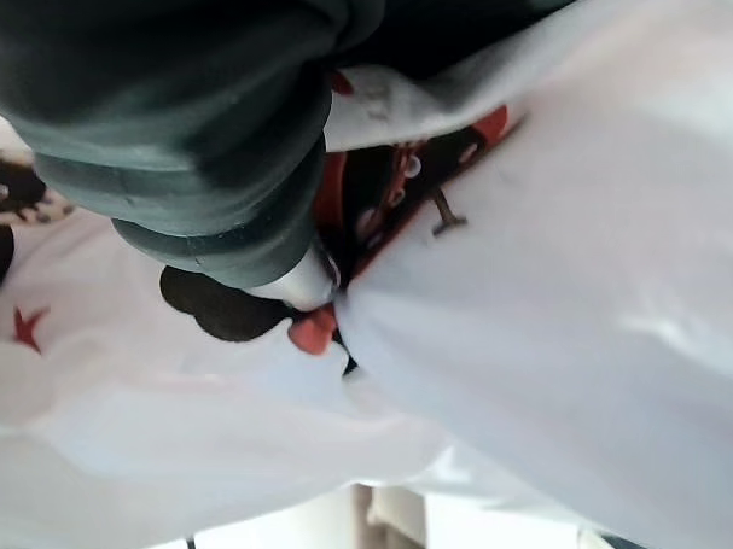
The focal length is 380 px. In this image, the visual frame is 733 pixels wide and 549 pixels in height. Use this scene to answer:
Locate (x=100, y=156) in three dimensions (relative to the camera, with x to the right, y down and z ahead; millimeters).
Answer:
(-39, -18, 55)

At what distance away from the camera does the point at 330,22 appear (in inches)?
2.04

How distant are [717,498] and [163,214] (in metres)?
0.197

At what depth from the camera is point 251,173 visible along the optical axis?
0.212ft

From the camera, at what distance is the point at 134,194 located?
67 mm

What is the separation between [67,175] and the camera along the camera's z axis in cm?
6.9

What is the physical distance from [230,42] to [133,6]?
0.011m

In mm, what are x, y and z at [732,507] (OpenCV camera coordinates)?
(130, 83, 134)

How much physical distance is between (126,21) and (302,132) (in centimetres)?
3.1

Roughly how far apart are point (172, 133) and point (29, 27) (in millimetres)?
18

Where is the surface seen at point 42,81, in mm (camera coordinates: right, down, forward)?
(-38, -23, 44)

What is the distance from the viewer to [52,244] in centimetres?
20.9

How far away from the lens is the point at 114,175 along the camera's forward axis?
0.066m

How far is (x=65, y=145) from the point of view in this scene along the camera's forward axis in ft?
0.175

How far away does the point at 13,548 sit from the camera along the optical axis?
18.4 cm

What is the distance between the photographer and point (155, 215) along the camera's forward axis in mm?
70

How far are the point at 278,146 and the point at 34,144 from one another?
37mm
